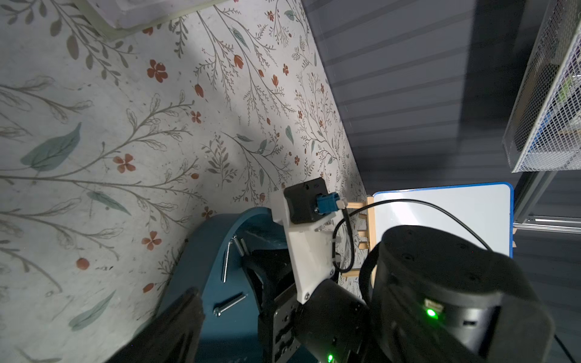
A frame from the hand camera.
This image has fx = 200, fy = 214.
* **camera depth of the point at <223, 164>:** 9.0in.
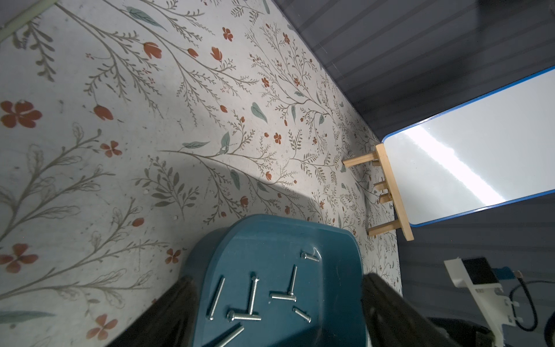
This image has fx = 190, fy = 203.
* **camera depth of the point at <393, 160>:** 15.8in.
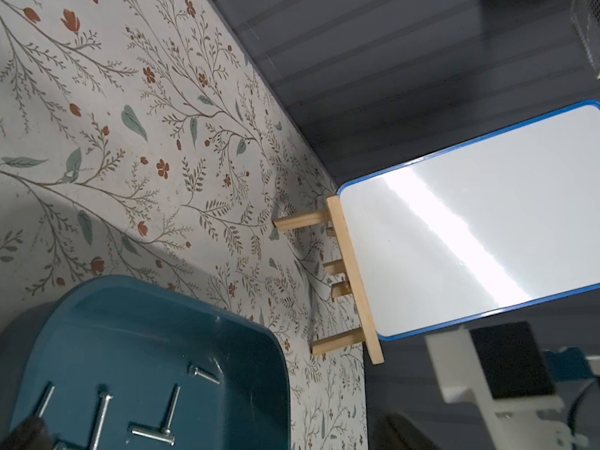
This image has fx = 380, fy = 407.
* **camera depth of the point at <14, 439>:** 2.8in.
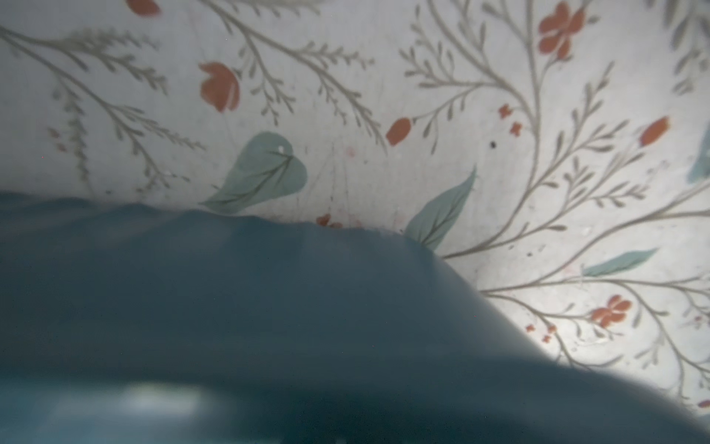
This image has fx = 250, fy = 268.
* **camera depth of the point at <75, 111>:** 2.8in.
